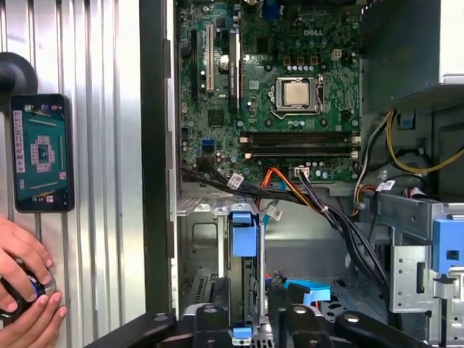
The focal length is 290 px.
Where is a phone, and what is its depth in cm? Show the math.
Position in the image: (40, 116)
Edges: (40, 94), (44, 212)
Size in pixels = √((44 - 40)² + (212 - 94)²) = 118 px
True size ≈ 16.5 cm
Depth = focal length × true size / size in pixels = 290 × 16.5 / 118 = 40.6 cm
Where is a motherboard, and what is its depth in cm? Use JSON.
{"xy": [270, 70], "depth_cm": 38.8}
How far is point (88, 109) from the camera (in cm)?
40.7
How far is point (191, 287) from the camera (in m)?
0.366
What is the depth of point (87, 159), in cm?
41.0
